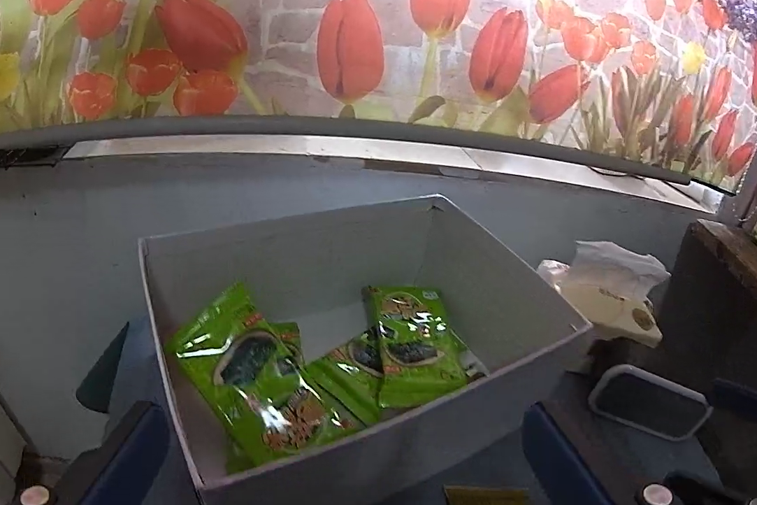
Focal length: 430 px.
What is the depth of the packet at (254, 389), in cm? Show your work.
Real size ≈ 6.7 cm
Opposite edges: (220, 419), (293, 358)
Size in the image = √((293 - 220)² + (419 - 358)²) = 95 px
Depth = focal length × real size / size in the image = 430 × 6.7 / 95 = 30.3 cm
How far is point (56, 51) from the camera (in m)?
0.27
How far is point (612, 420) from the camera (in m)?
0.36
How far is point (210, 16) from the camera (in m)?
0.30
